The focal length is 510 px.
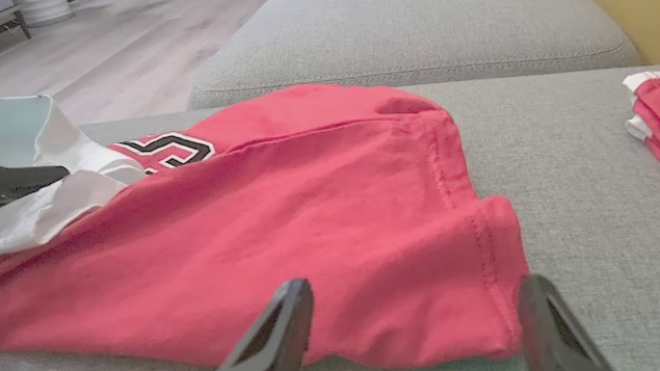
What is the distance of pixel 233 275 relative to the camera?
0.640 feet

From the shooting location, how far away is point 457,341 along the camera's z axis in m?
0.16

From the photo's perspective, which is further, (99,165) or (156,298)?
(99,165)

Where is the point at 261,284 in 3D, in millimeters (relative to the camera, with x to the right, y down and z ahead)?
(-24, 36, 186)

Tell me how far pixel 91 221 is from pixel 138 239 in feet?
0.07

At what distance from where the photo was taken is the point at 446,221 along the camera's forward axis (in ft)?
0.59

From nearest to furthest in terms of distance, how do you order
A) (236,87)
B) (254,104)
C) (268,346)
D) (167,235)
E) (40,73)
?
(268,346) < (167,235) < (254,104) < (236,87) < (40,73)

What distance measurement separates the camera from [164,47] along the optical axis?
7.555ft

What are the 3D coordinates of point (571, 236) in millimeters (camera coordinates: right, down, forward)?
(106, 22, 214)

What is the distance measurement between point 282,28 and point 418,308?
599 millimetres

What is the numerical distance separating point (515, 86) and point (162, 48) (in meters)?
2.14

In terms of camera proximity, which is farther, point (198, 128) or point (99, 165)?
point (198, 128)

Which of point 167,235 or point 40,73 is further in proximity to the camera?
point 40,73

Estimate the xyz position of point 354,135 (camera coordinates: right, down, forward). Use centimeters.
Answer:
(1.2, -2.3, 24.8)

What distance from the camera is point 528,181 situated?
254 mm

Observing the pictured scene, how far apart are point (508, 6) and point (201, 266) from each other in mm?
576

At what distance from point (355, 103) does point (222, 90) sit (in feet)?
1.24

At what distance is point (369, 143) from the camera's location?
0.24 m

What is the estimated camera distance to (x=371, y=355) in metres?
0.17

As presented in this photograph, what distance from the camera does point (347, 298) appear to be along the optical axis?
171mm

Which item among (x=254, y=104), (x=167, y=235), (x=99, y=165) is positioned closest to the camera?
(x=167, y=235)

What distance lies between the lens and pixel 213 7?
2921 mm

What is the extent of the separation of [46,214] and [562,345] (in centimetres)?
21.5
